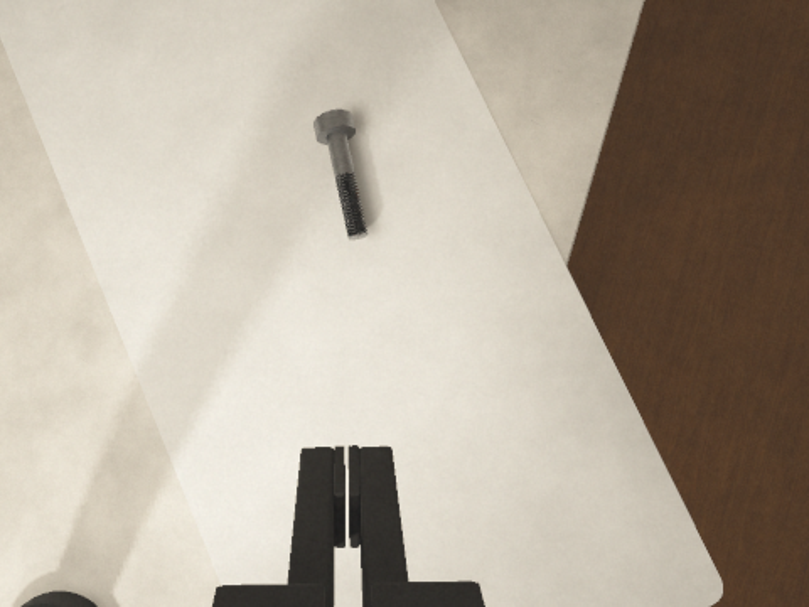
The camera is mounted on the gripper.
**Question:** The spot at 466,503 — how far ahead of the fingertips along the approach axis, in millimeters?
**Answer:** 161 mm.

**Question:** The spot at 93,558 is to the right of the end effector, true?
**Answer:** No.

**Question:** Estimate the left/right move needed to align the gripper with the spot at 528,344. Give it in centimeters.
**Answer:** Right: 13.7 cm.

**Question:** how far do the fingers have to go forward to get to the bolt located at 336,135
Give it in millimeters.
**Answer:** 290 mm.

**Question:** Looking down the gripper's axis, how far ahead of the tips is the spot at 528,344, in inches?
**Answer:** 8.7 in.

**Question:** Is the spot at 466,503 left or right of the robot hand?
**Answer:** Right.

